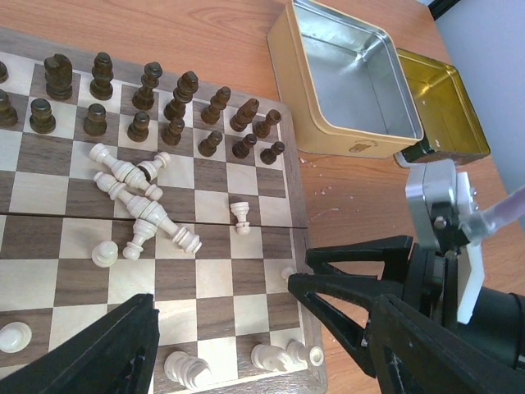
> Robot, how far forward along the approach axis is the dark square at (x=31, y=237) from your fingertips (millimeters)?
About 99 mm
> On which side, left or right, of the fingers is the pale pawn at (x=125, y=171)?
Left
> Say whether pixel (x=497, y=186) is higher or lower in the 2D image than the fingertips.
Higher
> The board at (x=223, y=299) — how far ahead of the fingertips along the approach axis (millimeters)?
About 123 mm
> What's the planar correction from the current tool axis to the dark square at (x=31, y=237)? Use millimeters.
Left: 148 mm; down: 36 mm
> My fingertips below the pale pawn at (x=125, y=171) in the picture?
Yes
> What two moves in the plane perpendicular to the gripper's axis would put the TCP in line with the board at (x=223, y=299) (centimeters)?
Left: 3.1 cm; down: 10.5 cm
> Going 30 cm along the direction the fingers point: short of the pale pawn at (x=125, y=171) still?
No
